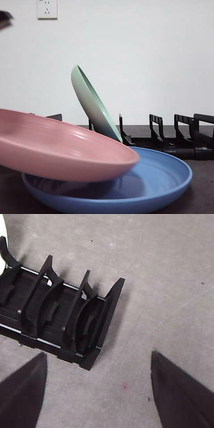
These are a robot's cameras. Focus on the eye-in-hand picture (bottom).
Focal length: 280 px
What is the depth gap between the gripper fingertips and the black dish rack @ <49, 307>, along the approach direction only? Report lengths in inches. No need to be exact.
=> Approx. 11 inches
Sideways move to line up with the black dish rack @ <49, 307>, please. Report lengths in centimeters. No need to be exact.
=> 7 centimeters to the left
